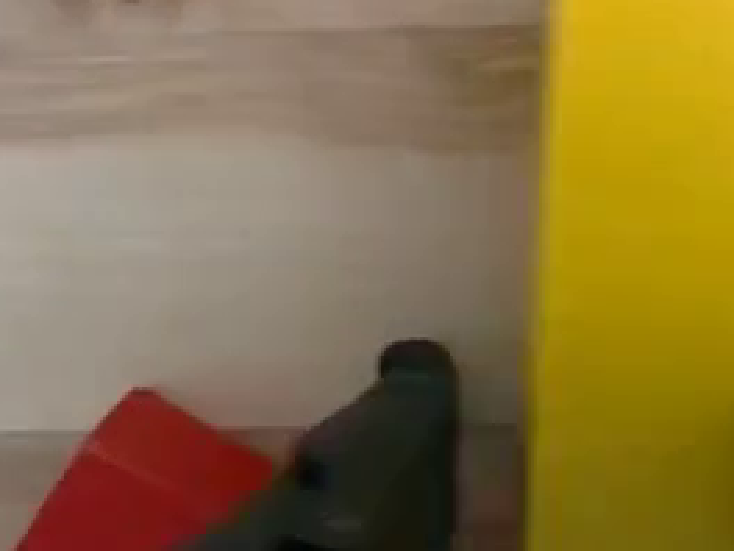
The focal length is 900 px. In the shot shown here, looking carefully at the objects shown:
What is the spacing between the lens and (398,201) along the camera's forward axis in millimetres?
92

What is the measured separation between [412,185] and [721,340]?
0.034m

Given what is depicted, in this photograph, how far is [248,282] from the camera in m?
0.098

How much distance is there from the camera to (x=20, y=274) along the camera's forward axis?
0.103m

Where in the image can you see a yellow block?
(671, 290)

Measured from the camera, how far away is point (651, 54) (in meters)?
0.073

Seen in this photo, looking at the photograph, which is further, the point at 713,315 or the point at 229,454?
the point at 229,454

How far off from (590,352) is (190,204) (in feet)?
0.142

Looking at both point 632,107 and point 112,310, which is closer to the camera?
point 632,107

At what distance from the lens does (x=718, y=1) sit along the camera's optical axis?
70mm

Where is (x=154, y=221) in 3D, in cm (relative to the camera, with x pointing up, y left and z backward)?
(0.6, 2.1, -9.8)

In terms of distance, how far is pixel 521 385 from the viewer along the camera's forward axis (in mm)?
96

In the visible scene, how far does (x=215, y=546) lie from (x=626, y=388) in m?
0.040

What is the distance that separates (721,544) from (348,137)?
55 millimetres

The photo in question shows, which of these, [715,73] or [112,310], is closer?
[715,73]

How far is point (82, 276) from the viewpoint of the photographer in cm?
10.1

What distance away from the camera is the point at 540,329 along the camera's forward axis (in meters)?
0.083

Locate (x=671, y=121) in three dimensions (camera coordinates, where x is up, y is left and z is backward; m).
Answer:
(0.013, -0.026, -0.074)
